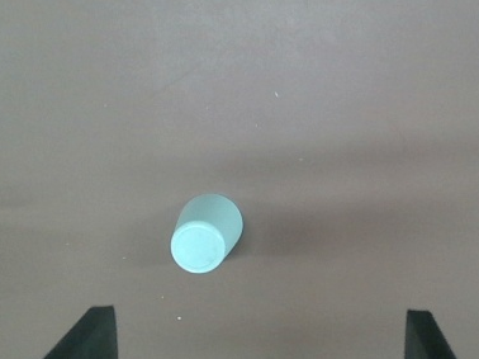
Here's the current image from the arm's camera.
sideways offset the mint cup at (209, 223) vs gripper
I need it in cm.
left 7.7
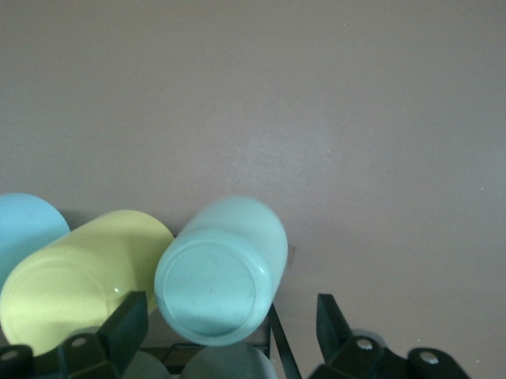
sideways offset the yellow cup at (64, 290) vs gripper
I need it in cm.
left 7.4
